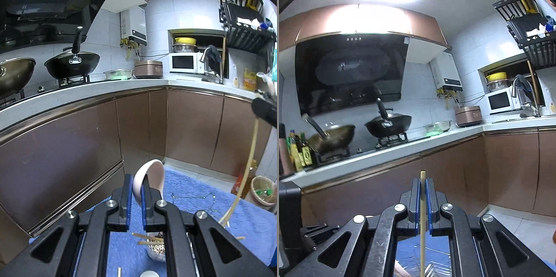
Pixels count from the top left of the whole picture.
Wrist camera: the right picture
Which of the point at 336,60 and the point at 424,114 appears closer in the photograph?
the point at 336,60

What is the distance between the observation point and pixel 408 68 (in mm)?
1306

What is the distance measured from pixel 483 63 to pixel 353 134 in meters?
1.57

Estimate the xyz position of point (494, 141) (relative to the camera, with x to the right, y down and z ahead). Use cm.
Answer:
(58.0, 1.5, 87.5)

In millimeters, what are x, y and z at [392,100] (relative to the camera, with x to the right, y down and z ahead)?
(-233, -347, 1152)

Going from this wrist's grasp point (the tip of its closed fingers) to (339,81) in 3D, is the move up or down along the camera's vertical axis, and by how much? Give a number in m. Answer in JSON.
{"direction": "up", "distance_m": 0.428}

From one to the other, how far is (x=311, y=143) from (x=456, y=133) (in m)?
0.85

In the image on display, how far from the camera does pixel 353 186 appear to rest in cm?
45.5

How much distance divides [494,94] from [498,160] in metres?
0.82

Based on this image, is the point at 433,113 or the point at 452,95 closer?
the point at 433,113

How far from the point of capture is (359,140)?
1026mm

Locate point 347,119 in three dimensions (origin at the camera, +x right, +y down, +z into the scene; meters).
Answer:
(-0.583, -0.171, 0.976)

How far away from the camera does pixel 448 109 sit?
5.094 ft

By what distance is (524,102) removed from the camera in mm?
959

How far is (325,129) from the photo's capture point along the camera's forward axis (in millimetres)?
532

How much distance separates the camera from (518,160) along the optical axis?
712 mm

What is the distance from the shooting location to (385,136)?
0.83m

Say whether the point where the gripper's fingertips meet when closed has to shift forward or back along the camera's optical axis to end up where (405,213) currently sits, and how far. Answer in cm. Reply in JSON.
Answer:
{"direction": "back", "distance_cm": 5.5}

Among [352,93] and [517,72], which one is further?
[517,72]

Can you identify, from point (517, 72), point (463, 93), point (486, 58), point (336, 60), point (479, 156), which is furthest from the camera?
point (463, 93)

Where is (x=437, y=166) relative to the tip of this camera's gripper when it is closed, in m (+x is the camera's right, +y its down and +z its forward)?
(0.100, 0.100, 0.554)

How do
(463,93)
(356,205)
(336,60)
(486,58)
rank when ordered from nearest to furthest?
(356,205) < (336,60) < (486,58) < (463,93)

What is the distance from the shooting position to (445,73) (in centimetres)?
138.5

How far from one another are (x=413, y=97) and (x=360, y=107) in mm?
548

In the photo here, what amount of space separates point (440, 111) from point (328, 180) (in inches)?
52.40

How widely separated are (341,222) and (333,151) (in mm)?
418

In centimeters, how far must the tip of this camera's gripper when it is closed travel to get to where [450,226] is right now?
6.7
